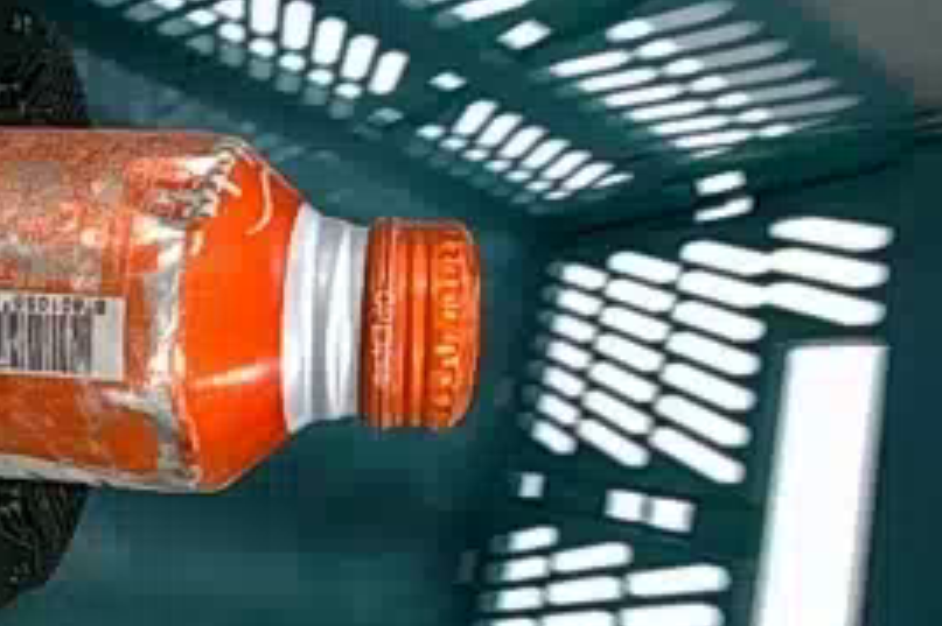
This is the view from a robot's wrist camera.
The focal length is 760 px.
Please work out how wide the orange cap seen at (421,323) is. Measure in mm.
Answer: 20
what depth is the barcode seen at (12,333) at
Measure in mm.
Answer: 123
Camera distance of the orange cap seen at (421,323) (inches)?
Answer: 5.2
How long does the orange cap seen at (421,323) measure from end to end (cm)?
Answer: 3.6
